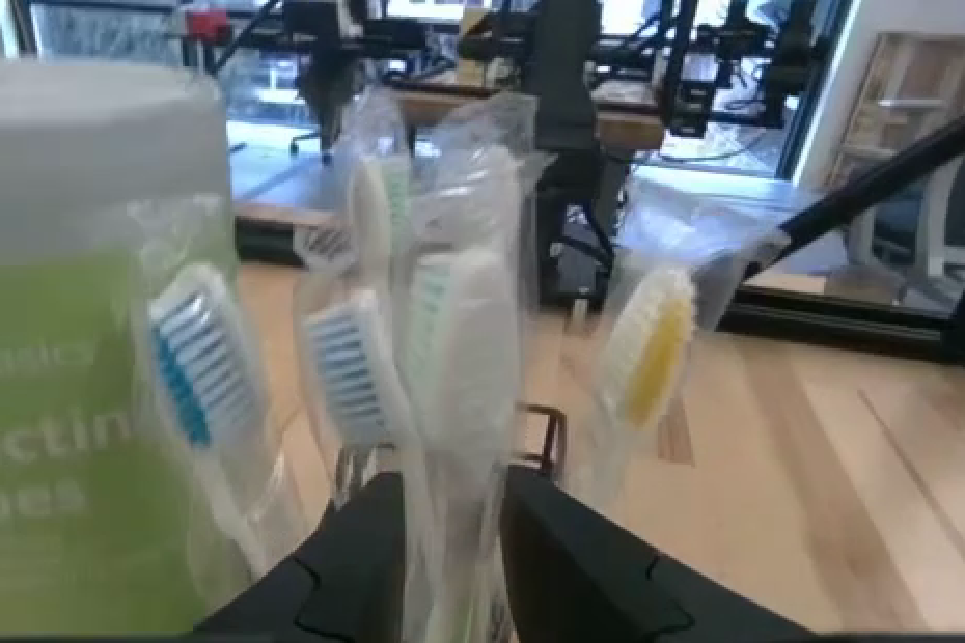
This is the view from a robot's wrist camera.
Operator: What translation, sideways and vertical only, points the jaws at the toothbrush at (214, 393), in centimetres? A rough figure will do.
Robot: Left: 4 centimeters and up: 2 centimeters
